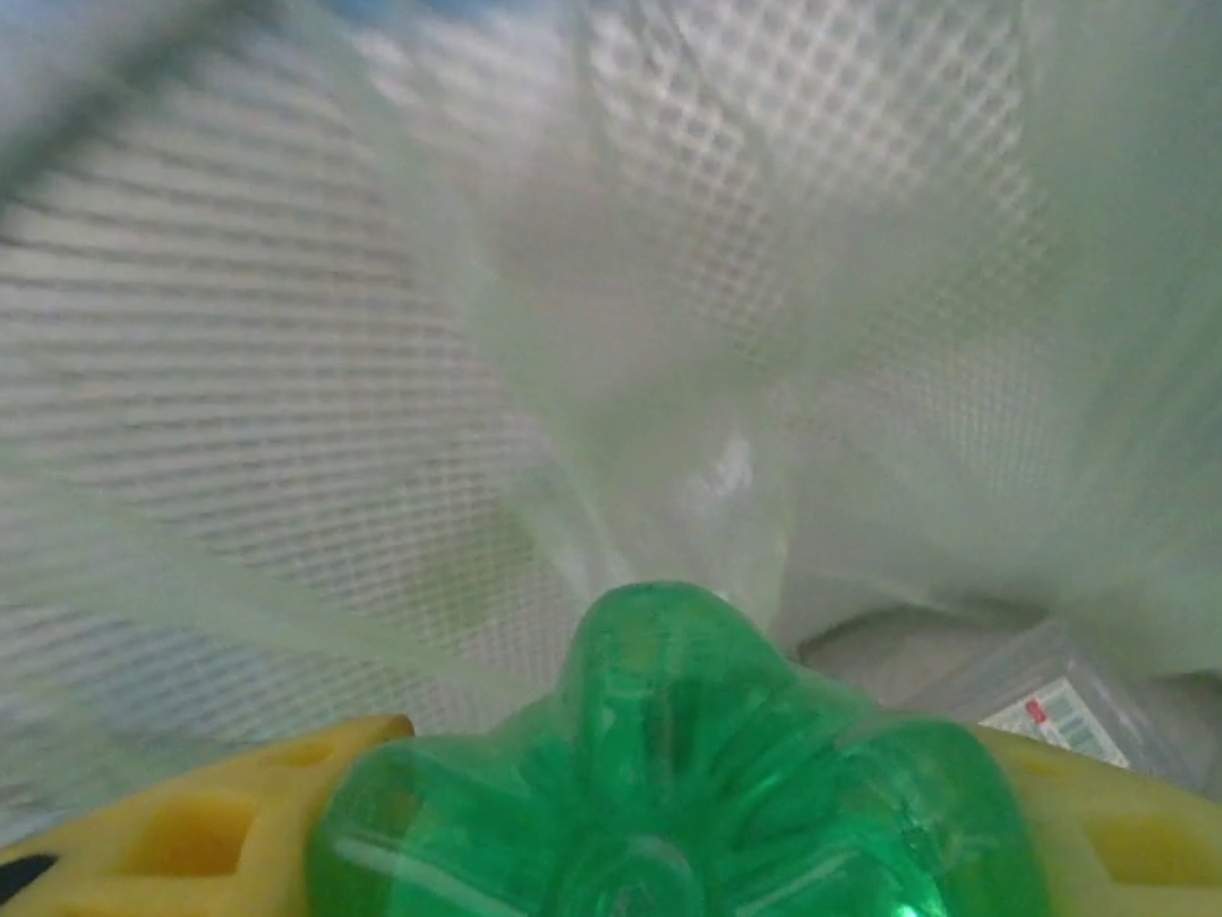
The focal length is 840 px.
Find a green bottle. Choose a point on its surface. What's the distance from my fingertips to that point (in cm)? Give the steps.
Where the fingertips would meet: at (678, 768), depth ≈ 9.4 cm
Green bottle: at (701, 811), depth ≈ 6.5 cm
Forward = object depth − fingertip depth = 6.5 − 9.4 = -2.9 cm
Right of the fingertips ≈ 0.1 cm
Down from the fingertips ≈ -0.7 cm
Total distance = √(forward² + right² + down²) = √((-2.9)² + 0.1² + (-0.7)²) = 3.0 cm
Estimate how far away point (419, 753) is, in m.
0.073
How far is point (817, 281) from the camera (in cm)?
11.6
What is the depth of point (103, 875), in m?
0.061
